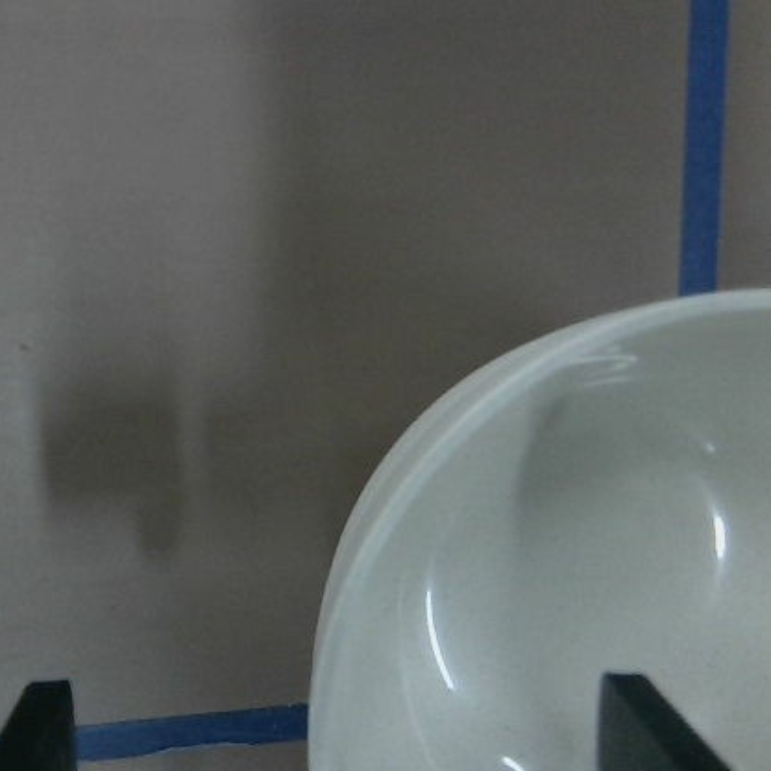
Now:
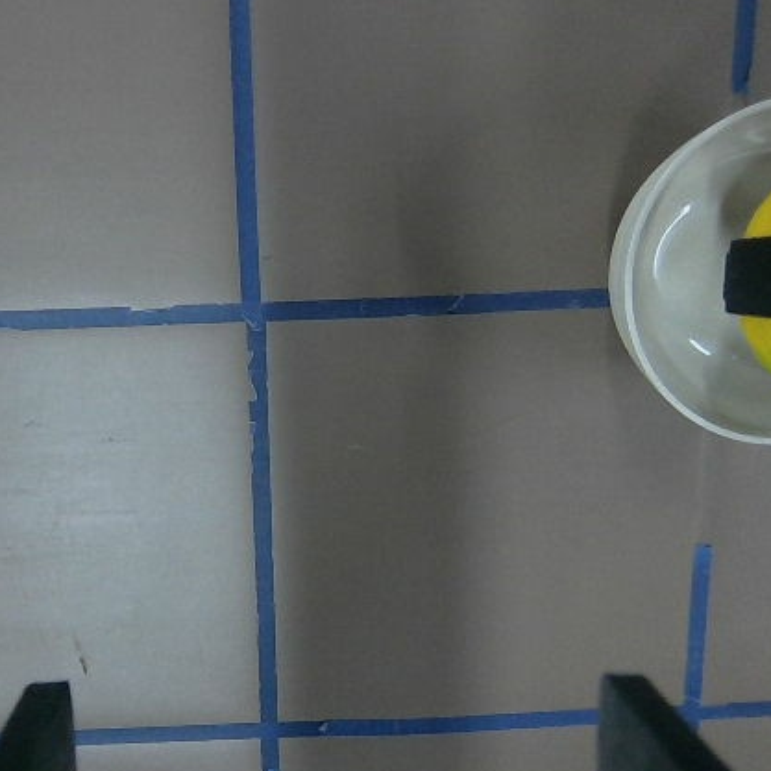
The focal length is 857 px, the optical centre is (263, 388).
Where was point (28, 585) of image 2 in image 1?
out of view
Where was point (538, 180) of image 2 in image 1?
out of view
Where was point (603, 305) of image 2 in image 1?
out of view
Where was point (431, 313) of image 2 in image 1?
out of view
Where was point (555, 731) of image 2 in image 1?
out of view
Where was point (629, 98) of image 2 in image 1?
out of view
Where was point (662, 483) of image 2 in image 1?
out of view
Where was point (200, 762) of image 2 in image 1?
out of view
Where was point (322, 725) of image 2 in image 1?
out of view
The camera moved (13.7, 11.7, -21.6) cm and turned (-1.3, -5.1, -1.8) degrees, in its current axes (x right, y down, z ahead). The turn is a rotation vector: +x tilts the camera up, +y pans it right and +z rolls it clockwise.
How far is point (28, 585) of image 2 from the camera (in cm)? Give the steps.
Same point in image 1: out of view, so can't triangulate
Estimated depth ≈ 47.0 cm
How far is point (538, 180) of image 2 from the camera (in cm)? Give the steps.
Same point in image 1: out of view, so can't triangulate
Estimated depth ≈ 42.7 cm
